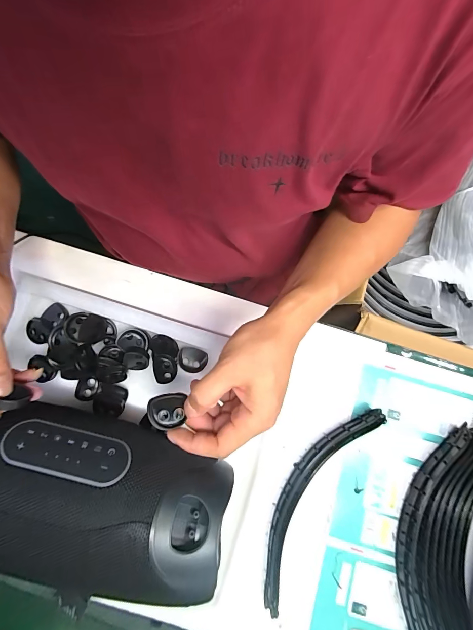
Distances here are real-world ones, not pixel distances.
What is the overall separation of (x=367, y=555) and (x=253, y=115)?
467 millimetres

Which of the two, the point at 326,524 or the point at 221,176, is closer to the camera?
the point at 221,176

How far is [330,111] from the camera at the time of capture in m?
0.18

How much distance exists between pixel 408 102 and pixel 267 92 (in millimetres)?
95

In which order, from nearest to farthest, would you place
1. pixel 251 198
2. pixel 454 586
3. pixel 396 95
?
pixel 396 95, pixel 251 198, pixel 454 586

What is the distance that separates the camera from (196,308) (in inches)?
15.95

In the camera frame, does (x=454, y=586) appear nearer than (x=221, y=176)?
No

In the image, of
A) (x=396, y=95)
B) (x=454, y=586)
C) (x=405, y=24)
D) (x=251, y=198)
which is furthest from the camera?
(x=454, y=586)

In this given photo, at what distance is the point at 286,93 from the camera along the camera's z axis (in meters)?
0.17

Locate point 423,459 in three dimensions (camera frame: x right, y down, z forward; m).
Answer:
(0.227, 0.174, 0.398)

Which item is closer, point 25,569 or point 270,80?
point 270,80

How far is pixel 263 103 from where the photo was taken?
0.576 feet

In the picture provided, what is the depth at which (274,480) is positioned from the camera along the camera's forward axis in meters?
0.39

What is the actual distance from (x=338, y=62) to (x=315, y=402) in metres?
0.36

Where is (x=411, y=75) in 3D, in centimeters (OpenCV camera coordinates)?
(10.4, -14.4, 17.8)

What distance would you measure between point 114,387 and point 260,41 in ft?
1.16

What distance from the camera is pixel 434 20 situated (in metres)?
0.16

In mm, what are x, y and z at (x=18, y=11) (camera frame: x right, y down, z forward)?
(-111, -155, 142)

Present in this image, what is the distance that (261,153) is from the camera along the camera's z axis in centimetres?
20.5

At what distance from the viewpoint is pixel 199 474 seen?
0.28 metres

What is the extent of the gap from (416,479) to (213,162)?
419 mm

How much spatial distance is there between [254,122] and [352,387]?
0.34 m

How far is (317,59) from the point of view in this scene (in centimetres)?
15.7
